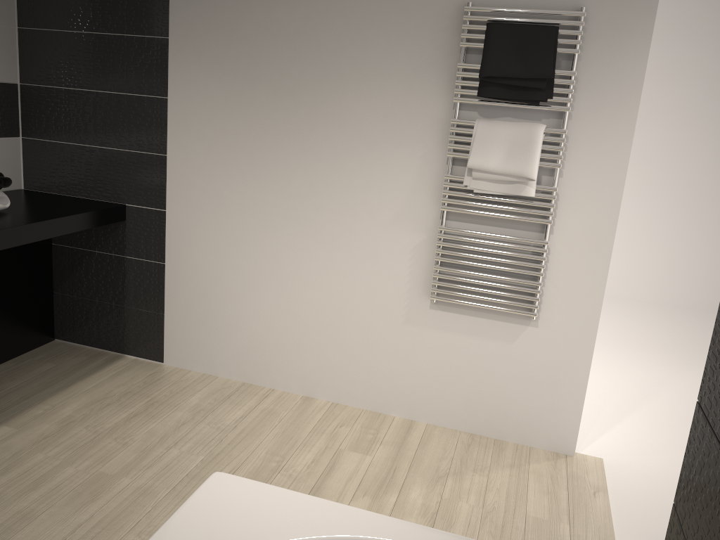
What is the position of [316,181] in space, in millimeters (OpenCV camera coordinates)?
(-205, -317, 2912)

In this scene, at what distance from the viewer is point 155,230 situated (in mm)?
3214

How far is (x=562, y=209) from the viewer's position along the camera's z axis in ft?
8.59

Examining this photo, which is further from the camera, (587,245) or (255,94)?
(255,94)

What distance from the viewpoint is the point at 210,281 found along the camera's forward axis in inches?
125

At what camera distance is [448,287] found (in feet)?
9.28

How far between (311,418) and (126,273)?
4.16ft

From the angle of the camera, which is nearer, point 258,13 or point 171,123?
point 258,13

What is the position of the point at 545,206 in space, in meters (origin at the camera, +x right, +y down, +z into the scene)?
(0.77, -0.18, 2.59)

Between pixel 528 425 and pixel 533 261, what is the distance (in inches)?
30.1

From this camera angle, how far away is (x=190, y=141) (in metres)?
3.06

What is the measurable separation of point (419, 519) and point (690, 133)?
166 inches

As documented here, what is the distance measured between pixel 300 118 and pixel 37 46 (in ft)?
4.87

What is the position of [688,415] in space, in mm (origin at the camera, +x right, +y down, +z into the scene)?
(1757, 889, 3331)

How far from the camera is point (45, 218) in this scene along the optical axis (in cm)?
276

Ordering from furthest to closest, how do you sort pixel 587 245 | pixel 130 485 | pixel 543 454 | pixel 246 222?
pixel 246 222 → pixel 543 454 → pixel 587 245 → pixel 130 485

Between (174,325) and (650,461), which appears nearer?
(650,461)

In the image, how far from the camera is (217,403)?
118 inches

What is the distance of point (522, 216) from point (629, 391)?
5.19 feet

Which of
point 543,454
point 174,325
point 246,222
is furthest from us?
point 174,325

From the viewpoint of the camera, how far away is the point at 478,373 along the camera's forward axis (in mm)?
2868

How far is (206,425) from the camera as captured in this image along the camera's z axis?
110 inches

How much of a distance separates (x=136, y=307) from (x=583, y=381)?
2.28 meters
